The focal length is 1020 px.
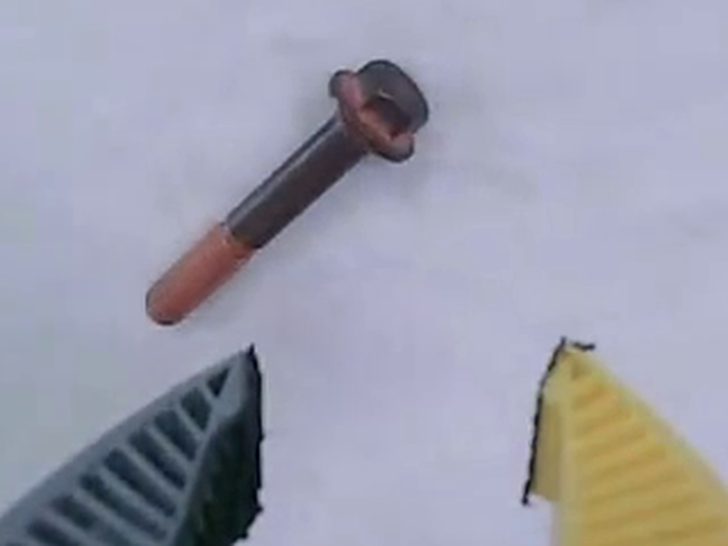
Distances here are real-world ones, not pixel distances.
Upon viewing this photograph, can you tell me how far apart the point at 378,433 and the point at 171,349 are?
0.05m

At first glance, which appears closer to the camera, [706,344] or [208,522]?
[208,522]

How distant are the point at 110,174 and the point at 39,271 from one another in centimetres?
3.0

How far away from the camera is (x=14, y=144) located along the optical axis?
217 mm

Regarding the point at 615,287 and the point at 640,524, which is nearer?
the point at 640,524

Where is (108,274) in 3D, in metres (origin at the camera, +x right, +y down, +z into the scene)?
(-0.056, 0.000, 0.223)

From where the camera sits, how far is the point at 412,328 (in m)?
0.21

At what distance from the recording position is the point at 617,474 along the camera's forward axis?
10.5 cm

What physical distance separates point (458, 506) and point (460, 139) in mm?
80

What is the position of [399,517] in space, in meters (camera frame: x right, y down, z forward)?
(0.008, 0.053, 0.228)

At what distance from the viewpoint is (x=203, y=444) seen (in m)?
0.11

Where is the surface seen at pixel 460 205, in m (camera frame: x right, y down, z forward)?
(0.019, -0.013, 0.202)

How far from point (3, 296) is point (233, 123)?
0.07 metres

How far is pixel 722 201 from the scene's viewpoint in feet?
0.63

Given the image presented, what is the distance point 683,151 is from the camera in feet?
0.62

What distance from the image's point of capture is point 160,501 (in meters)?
0.10

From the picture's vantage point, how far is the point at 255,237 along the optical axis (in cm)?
20.7

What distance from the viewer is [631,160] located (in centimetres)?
19.2

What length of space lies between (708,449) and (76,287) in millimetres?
136

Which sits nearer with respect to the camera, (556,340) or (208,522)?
(208,522)

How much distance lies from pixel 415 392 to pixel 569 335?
0.04 m
